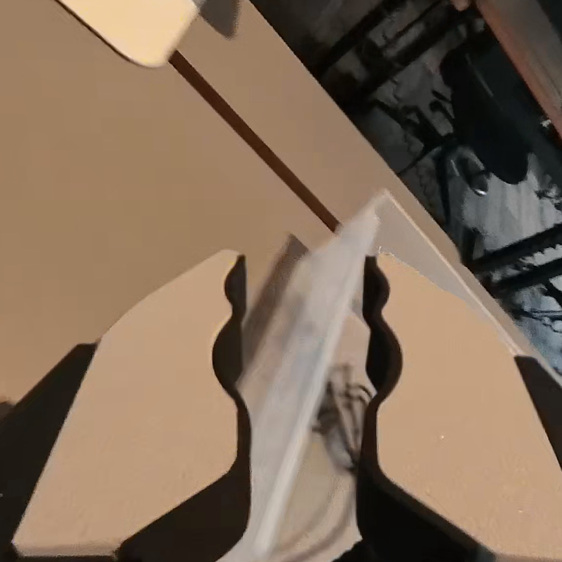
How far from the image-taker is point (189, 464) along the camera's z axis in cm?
7.3

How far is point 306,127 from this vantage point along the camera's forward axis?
1.812 ft

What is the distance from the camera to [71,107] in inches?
14.23

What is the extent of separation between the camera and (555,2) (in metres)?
2.072

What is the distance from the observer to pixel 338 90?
2.274m

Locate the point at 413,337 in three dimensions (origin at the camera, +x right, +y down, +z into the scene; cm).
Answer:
(2.5, 1.1, 9.7)

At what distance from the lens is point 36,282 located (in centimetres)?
30.2

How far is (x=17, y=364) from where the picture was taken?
0.280 m

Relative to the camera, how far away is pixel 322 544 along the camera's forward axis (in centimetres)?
36.6

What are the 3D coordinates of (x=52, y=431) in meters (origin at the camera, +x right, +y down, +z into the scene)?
(-0.033, 0.022, 0.078)

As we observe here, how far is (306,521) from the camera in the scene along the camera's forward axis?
1.195 feet
